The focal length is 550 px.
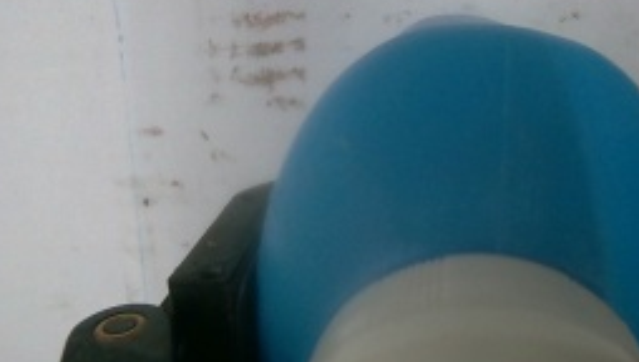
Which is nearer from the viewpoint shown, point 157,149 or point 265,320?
point 265,320

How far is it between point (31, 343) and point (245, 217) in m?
0.237

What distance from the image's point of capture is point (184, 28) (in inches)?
9.05

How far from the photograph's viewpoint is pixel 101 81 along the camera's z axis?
242mm

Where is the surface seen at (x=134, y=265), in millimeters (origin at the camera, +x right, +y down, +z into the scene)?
(-83, 39, 263)

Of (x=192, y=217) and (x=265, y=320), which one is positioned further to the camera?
(x=192, y=217)

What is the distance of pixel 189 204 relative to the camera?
0.250 meters

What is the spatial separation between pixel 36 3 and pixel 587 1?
0.720 feet

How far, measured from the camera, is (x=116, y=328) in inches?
2.99

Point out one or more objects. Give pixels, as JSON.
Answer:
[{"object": "bottle", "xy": [474, 172]}]

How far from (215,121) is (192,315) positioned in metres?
0.168

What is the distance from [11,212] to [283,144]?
0.131 meters

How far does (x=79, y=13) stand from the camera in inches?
9.31

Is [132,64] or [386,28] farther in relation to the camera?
[132,64]

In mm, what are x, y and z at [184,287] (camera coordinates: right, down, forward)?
(-18, 15, 78)

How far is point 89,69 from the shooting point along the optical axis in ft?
0.794

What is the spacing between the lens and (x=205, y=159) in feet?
0.797

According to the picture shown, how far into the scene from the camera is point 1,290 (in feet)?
0.914
